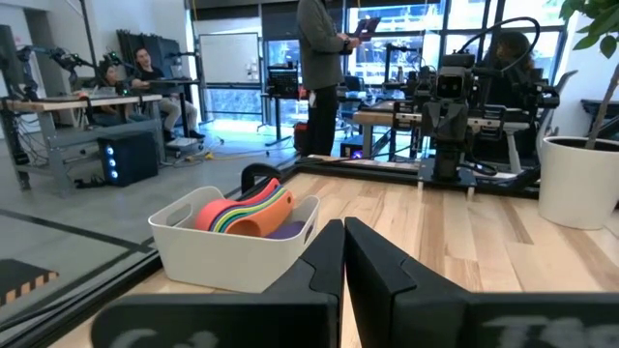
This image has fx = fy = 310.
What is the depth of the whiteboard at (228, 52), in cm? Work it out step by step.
Real span ≈ 77.8 cm
Edges: (228, 34), (230, 83)
Span in the image = √((230 − 228)² + (83 − 34)²) = 49 px
Depth = focal length × real span ÷ span in the image = 310 × 77.8 ÷ 49 = 492.2 cm
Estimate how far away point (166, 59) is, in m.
4.717
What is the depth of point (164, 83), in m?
4.108
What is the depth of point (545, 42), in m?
3.635
